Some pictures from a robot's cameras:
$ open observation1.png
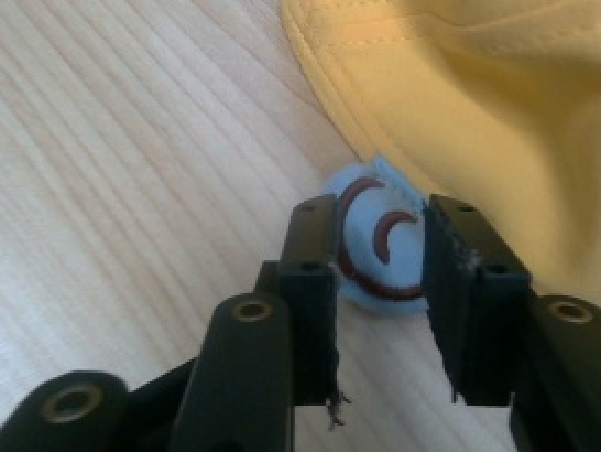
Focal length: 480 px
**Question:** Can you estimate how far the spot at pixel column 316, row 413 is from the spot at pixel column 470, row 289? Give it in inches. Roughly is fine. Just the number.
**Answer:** 3

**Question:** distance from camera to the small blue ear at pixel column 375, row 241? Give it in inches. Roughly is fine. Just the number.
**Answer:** 4

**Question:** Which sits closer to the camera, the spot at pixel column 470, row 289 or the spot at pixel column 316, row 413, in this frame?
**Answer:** spot at pixel column 470, row 289

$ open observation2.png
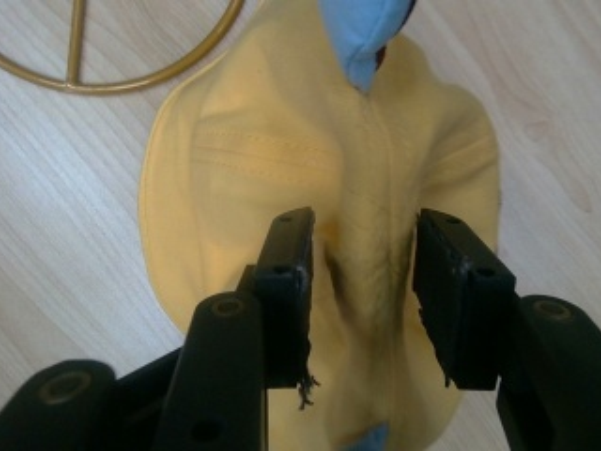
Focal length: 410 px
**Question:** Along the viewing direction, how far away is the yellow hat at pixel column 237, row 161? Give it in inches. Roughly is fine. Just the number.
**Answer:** 5

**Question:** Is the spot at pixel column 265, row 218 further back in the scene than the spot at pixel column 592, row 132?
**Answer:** no

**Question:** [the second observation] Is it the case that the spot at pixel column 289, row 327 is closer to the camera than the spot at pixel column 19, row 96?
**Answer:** yes

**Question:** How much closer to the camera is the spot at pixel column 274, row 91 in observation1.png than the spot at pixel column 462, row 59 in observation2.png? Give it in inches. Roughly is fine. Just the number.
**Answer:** 3

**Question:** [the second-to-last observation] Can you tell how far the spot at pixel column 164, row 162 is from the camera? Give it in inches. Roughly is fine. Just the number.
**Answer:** 5

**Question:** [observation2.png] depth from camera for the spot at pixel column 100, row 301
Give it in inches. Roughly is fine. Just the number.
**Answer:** 9

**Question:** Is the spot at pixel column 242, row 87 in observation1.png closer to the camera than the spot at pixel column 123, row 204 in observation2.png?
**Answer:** yes

